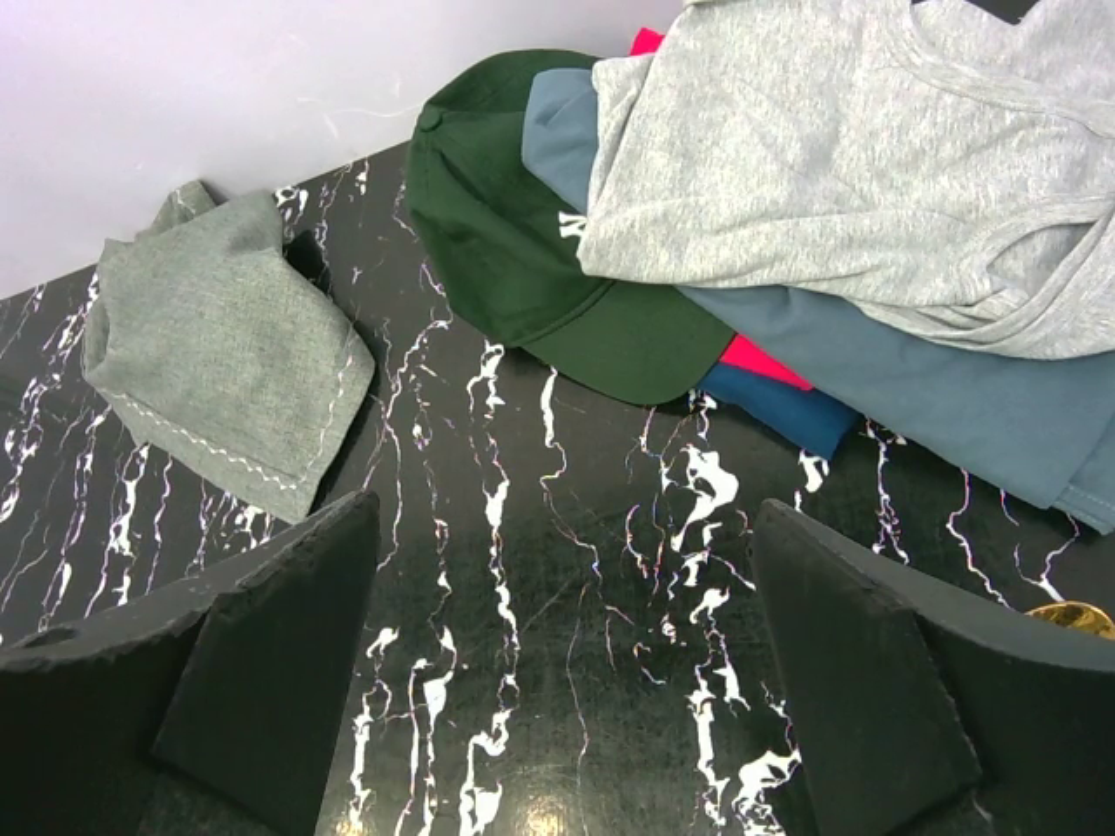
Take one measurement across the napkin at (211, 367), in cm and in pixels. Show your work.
True size ≈ 19.9 cm
Endpoints: (169, 453), (282, 227)
Size in pixels = √((282 − 169)² + (453 − 227)²) = 253 px
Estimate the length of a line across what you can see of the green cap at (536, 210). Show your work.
True size ≈ 23.7 cm
Endpoints: (465, 71), (636, 405)
Size in pixels = √((636 − 465)² + (405 − 71)²) = 375 px
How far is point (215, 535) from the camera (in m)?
0.477
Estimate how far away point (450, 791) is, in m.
0.345
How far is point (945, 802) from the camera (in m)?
0.074
